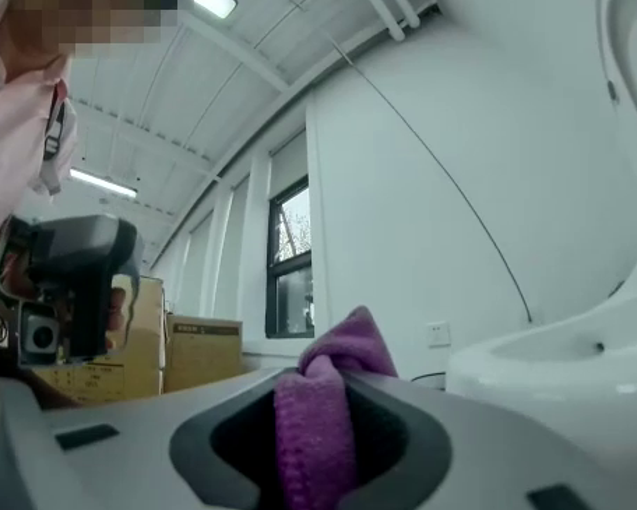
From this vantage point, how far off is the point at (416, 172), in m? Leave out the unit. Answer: 0.95
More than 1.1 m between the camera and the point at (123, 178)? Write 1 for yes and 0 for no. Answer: 1
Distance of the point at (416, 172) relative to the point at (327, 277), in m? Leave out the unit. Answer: 0.71
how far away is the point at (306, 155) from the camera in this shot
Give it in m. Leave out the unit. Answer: 1.97
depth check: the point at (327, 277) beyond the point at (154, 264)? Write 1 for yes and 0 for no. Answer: 0
